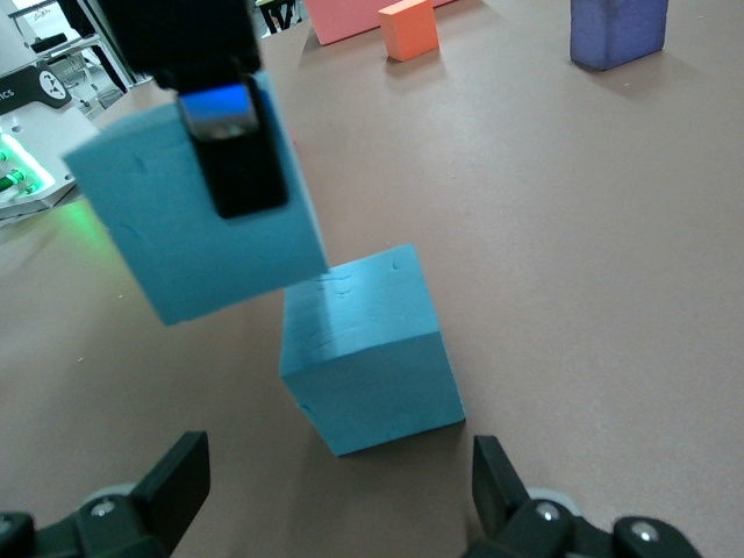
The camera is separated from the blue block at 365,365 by 6.7 inches.
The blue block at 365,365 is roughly 2.4 inches across.
